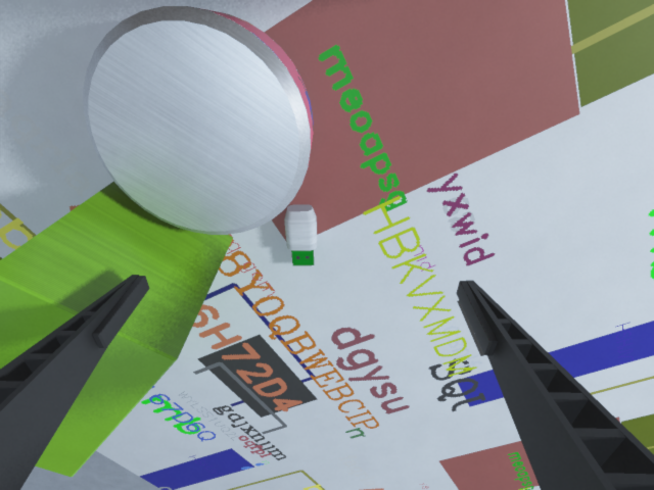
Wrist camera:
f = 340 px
Can you tell me which is farther away, the box at pixel (84, 275) or point (203, 419)?
1. point (203, 419)
2. the box at pixel (84, 275)
1
Does the plug at pixel (300, 234) lie farther from the camera than the can at pixel (198, 118)?
1. No
2. Yes
2
In this picture, how far from the camera is point (526, 169)?
1. 0.170m
2. 0.093m
1
What distance separates the plug at pixel (300, 234) from the can at pixel (198, 118)?
1. 0.075m
2. 0.109m
3. 0.160m
4. 0.233m
1
